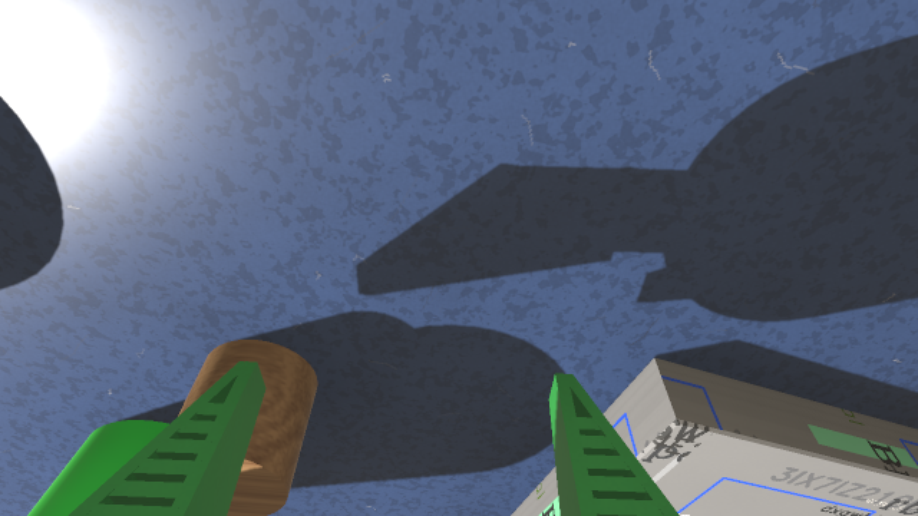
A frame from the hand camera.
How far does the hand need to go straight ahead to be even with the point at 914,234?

Around 1.0 inches

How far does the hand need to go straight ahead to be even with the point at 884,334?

Around 1.0 inches

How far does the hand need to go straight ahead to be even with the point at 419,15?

Around 1.0 inches

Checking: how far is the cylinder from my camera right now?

Around 5.0 inches

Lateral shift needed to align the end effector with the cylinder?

Left 1.3 inches

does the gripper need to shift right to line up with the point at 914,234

Yes

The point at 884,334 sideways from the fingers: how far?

Right 4.8 inches

